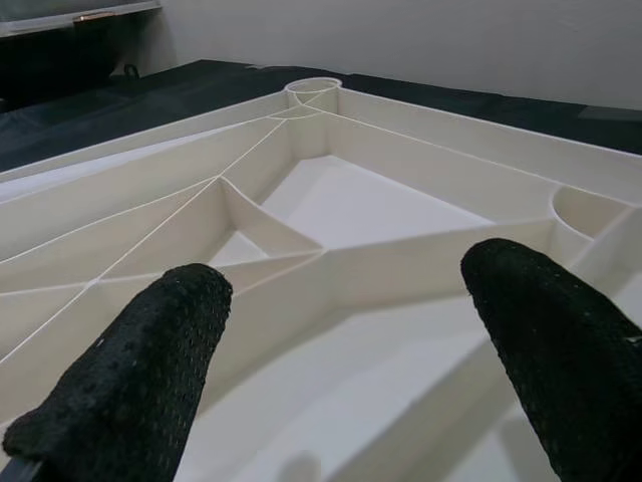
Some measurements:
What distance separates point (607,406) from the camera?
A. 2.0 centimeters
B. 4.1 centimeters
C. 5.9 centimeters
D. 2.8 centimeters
C. 5.9 centimeters
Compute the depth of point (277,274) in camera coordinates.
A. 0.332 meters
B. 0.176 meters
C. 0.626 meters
B. 0.176 meters
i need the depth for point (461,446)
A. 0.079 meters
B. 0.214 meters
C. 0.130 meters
C. 0.130 meters
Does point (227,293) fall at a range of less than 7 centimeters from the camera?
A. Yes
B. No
B. No
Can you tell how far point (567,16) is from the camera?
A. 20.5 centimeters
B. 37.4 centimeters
B. 37.4 centimeters
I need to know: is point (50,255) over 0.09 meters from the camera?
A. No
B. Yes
B. Yes
